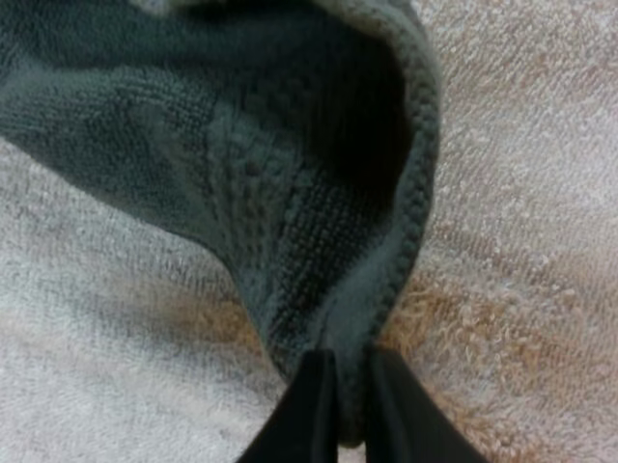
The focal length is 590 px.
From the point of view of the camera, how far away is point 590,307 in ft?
0.71

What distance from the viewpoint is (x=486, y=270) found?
21.2cm

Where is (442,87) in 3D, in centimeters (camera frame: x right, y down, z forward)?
(4.3, -5.2, 20.1)

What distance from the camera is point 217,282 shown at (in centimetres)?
20.8

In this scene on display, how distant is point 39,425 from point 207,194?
0.12 metres

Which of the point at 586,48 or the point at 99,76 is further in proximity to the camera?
the point at 586,48

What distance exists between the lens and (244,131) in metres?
0.15

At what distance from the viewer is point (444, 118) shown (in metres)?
0.21

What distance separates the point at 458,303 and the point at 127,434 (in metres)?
0.13

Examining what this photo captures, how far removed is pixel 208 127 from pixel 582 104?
0.442 feet

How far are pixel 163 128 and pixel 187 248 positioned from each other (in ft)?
0.20

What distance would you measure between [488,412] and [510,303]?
0.04 meters

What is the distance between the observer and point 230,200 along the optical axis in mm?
151

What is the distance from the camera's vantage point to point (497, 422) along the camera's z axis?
0.22 metres

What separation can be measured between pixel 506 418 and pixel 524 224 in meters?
0.07

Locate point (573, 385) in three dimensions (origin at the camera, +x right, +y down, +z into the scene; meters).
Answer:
(0.094, 0.053, 0.218)

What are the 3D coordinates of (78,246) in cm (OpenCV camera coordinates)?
(-8.2, 0.2, 20.5)

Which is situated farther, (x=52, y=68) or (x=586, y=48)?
(x=586, y=48)

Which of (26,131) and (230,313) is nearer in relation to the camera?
(26,131)

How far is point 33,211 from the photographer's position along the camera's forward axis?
20.3cm

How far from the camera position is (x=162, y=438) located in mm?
214
